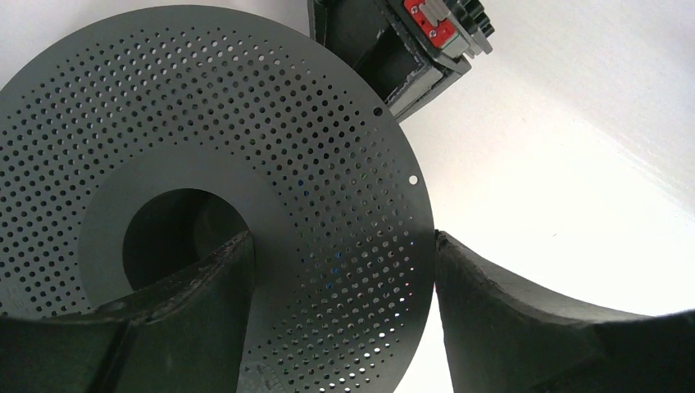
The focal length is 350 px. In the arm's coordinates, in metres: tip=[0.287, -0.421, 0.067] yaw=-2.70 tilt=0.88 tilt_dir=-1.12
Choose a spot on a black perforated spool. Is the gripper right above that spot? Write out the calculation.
Black perforated spool: pixel (187, 97)
Where the gripper would land: (345, 239)
Gap right in the picture ≈ -0.058 m
Gap up in the picture ≈ 0.054 m
Picture right, in the arm's axes = (cos(yaw), sin(yaw)) = (cos(-2.70), sin(-2.70)) = (-0.904, -0.427)
Picture up, in the arm's axes = (-sin(yaw), cos(yaw)) = (0.427, -0.904)
Move = gap right × picture right + gap up × picture up = -0.058 × (-0.904, -0.427) + 0.054 × (0.427, -0.904) = (0.075, -0.024) m
New position = tip + move = (0.287, -0.421) + (0.075, -0.024) = (0.362, -0.445) m
Distance to move = √(0.075² + (-0.024)²) = 0.079 m
Lined up (within 0.02 m)? 0.079 ≥ 0.02, so no
